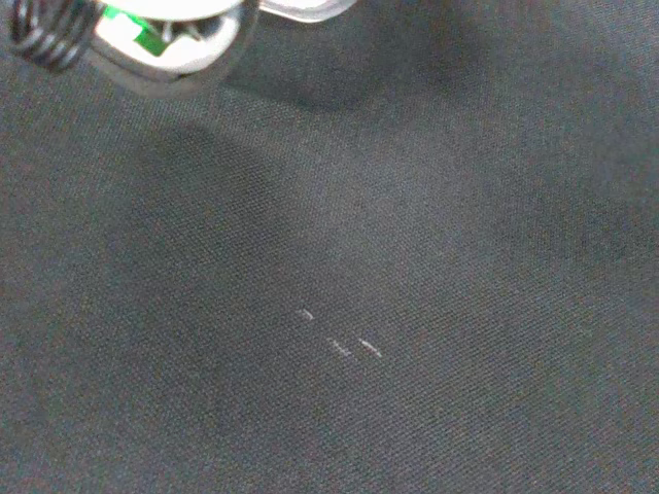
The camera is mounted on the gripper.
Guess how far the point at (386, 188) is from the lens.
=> 14.4 centimeters
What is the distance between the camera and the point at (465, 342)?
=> 13.5 centimeters
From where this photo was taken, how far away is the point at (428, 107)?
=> 15.4 centimeters
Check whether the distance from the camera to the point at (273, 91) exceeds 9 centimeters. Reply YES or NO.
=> YES
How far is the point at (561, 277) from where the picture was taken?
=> 14.6 centimeters
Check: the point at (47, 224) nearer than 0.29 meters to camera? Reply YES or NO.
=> YES
